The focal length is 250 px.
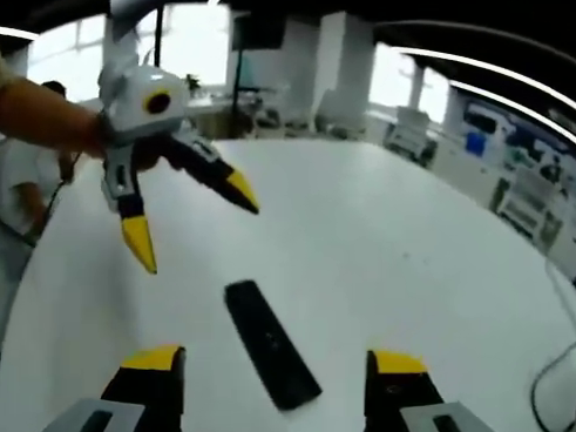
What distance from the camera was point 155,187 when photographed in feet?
1.54

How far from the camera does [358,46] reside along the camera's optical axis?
324.6 cm

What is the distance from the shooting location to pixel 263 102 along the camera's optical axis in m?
2.20

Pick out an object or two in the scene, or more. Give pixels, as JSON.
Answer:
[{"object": "cable", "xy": [557, 380]}]

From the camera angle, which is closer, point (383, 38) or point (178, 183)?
point (178, 183)

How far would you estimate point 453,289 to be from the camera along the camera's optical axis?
1.036 ft

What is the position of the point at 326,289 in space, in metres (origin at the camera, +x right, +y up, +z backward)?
(0.048, -0.090, -0.294)

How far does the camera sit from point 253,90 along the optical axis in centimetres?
182.6

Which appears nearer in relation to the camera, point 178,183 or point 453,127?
point 178,183

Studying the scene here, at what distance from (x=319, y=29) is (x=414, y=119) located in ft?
7.74

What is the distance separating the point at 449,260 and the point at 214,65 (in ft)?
12.67

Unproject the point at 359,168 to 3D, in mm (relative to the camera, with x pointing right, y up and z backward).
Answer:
(222, 148, -739)

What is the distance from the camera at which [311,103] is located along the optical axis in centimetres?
391.0

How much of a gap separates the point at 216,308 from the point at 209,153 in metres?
0.17

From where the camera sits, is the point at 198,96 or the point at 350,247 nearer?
the point at 350,247

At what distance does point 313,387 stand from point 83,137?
342 millimetres

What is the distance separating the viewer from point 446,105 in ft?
12.63

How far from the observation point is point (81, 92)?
7.604ft
